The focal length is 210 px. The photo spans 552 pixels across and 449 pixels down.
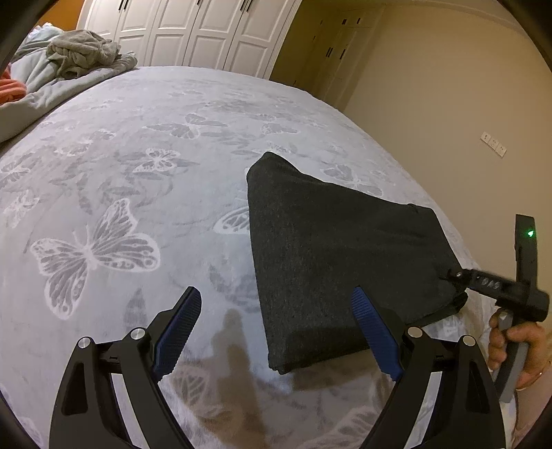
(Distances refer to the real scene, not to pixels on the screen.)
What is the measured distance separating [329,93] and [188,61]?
2284mm

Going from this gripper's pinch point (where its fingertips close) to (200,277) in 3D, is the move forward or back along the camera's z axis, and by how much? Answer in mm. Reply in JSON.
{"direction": "forward", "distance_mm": 27}

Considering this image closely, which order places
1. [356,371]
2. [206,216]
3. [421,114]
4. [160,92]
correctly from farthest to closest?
[421,114]
[160,92]
[206,216]
[356,371]

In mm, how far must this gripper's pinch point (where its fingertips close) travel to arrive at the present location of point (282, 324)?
24

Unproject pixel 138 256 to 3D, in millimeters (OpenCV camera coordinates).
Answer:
(-113, 20, 148)

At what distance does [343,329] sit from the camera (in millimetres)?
129

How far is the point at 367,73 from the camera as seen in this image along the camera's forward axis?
203.8 cm

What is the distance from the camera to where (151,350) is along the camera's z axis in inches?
2.43

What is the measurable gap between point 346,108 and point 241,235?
3059 millimetres

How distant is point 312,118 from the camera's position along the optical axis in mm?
666

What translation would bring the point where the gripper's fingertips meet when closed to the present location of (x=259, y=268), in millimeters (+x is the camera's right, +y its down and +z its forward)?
(-13, -7, 32)

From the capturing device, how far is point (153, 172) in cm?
22.4

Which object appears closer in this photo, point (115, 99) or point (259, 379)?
point (259, 379)

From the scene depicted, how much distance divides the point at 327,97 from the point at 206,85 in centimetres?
294.5

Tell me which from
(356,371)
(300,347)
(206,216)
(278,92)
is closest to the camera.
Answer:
(300,347)

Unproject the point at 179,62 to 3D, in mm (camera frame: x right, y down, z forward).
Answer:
(-917, -1594, 1376)

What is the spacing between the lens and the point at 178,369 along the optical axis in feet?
0.342

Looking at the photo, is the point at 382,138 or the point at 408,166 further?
the point at 382,138

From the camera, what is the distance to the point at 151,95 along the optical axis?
17.81 inches

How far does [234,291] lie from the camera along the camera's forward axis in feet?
0.523

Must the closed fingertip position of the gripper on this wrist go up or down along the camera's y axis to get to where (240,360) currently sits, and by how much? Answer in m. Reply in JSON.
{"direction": "down", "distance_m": 0.050}

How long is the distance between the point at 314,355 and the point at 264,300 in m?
0.052

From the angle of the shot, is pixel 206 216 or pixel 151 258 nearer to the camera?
pixel 151 258

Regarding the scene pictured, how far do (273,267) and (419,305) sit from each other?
6.34 inches

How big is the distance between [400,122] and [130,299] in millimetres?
2447

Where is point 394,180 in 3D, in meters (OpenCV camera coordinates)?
(0.309, -0.135, 0.493)

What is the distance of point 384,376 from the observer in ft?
0.452
